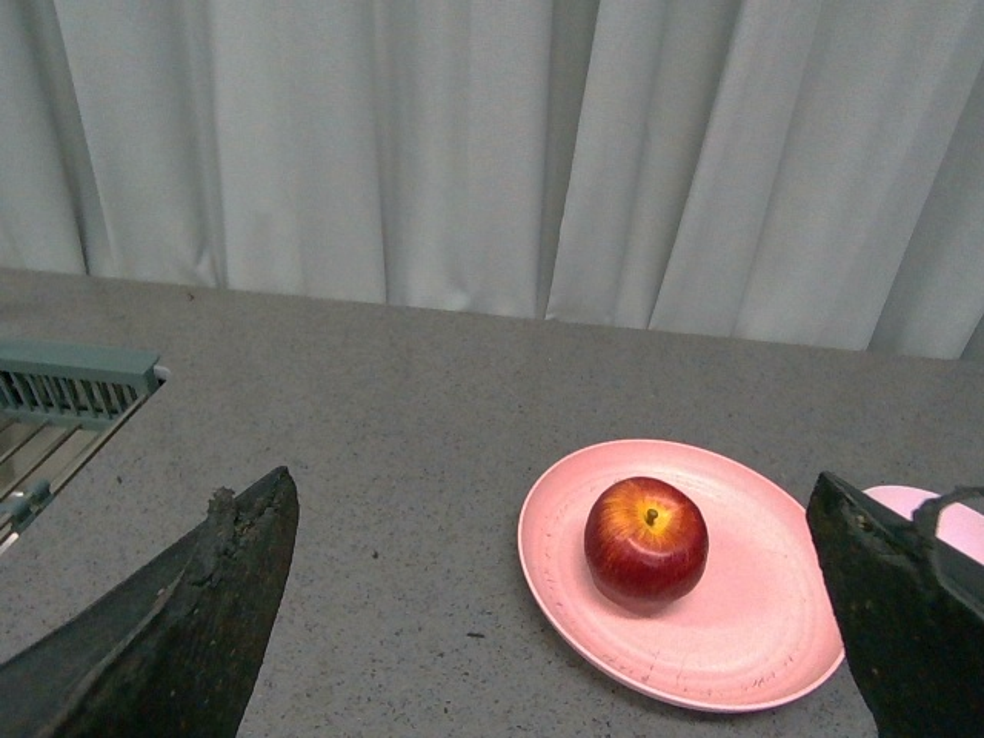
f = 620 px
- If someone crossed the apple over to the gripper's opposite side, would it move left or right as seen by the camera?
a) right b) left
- b) left
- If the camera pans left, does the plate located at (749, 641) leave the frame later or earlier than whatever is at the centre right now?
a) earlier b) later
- a) earlier
